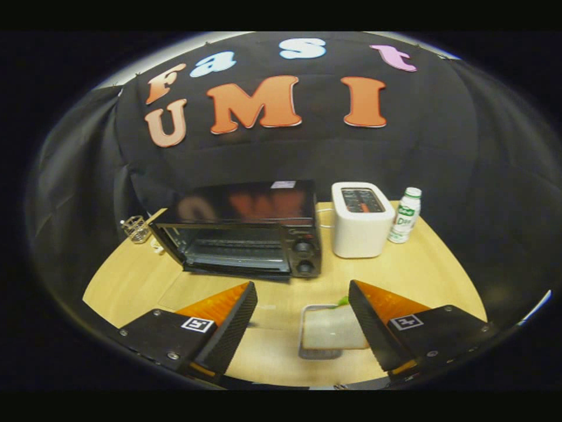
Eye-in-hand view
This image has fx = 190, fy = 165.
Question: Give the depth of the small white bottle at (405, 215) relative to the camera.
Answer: Approx. 0.385 meters.

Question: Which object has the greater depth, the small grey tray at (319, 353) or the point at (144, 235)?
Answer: The point at (144, 235).

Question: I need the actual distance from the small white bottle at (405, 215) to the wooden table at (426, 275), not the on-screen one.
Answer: Approx. 0.175 meters.

